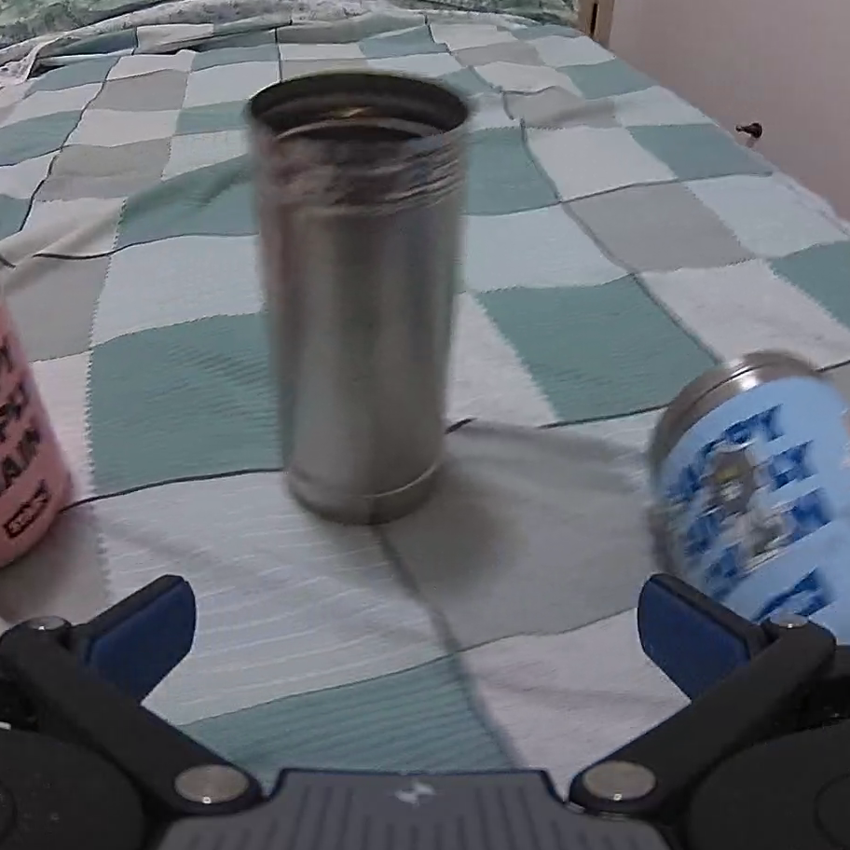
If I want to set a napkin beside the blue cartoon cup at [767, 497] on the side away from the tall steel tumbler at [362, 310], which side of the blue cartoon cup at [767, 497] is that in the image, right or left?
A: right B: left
A: right

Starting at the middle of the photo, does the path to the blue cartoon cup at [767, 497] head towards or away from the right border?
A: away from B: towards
B: towards

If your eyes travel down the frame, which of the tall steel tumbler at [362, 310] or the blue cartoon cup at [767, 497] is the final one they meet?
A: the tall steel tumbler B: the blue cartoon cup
B: the blue cartoon cup

